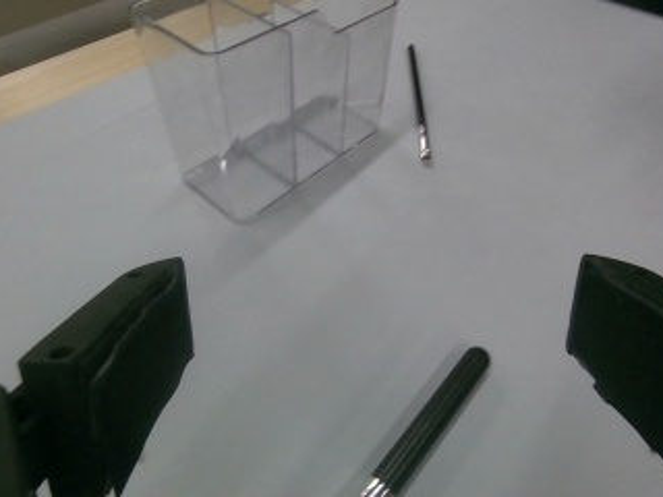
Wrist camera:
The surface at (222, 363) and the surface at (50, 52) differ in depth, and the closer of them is the surface at (222, 363).
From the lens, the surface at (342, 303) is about 223 mm away.
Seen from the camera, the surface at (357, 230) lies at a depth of 253 mm.
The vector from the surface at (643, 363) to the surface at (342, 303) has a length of 156 mm.
